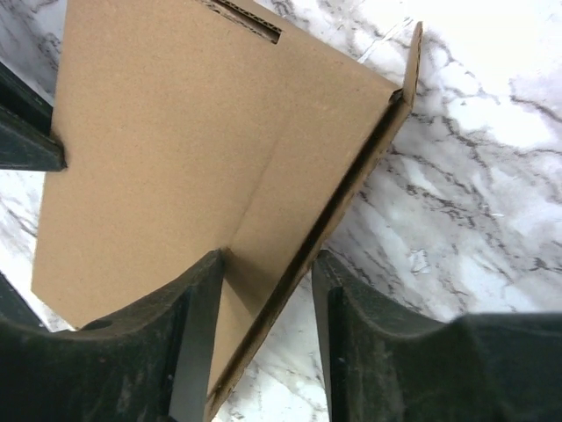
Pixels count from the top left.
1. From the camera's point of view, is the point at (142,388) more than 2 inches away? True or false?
true
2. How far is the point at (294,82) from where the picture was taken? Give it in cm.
11.4 centimetres
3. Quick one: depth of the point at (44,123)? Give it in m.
0.166 metres
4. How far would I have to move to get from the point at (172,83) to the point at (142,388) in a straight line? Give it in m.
0.107 metres
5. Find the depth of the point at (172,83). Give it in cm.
13.1 centimetres
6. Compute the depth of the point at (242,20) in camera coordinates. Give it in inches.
4.6 inches
